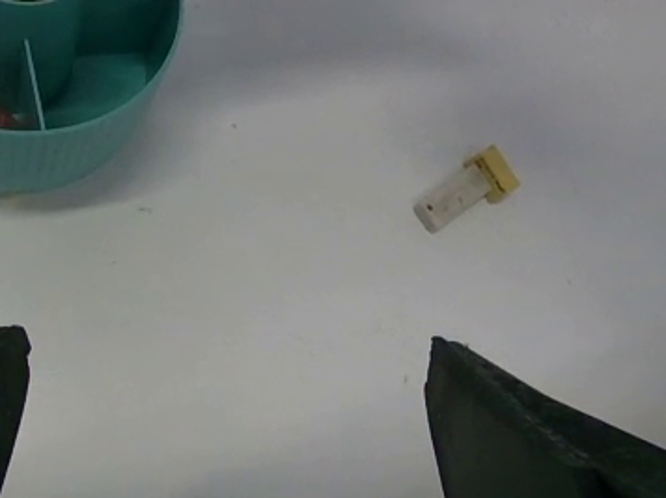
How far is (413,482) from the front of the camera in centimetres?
41.2

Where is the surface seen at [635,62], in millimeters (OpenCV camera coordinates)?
(233, -145, 600)

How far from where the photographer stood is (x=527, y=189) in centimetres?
51.2

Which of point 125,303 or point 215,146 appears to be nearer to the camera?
point 125,303

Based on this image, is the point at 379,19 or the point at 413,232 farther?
the point at 379,19

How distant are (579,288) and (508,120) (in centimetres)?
12.4

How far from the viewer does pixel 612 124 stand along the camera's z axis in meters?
0.568

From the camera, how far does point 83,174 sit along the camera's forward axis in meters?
0.345

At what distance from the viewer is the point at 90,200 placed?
14.90 inches

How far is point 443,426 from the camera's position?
0.137 metres

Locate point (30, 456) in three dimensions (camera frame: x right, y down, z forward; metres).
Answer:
(-0.143, 0.098, 0.330)

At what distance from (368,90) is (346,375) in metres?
0.186

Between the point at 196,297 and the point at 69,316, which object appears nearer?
the point at 69,316

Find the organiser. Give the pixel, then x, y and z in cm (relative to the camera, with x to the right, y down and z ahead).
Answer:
(28, 159), at (-12.9, -3.8, 30.0)

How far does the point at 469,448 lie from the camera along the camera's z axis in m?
0.120

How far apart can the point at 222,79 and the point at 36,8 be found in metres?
0.169

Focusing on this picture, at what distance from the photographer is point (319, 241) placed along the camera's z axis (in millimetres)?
431

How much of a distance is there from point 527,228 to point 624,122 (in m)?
0.140
